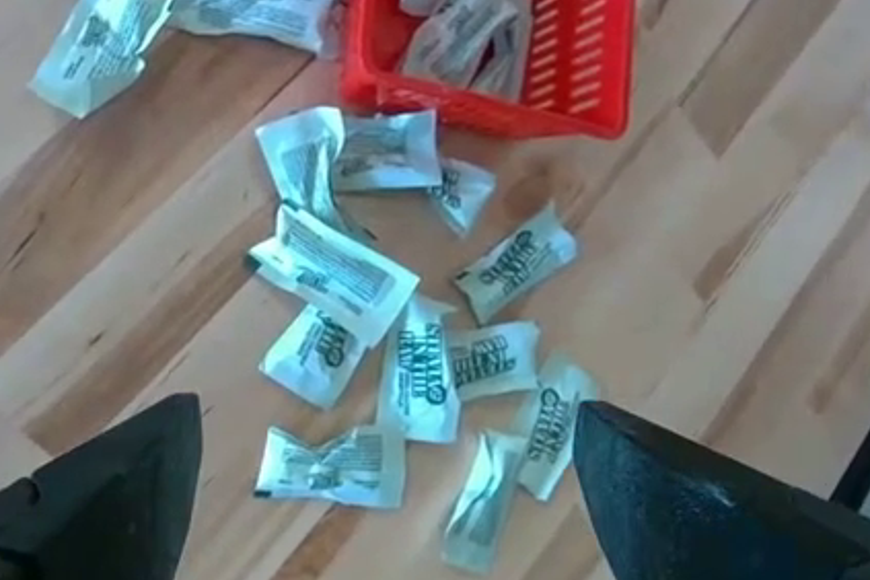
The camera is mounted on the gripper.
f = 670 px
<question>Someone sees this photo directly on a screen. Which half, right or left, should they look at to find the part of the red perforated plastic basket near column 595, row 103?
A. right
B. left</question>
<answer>A. right</answer>
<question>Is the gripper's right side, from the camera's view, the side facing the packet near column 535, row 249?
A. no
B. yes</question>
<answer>B. yes</answer>
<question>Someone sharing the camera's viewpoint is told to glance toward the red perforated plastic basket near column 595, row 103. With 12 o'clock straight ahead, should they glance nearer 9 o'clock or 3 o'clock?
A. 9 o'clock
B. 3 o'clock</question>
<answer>B. 3 o'clock</answer>
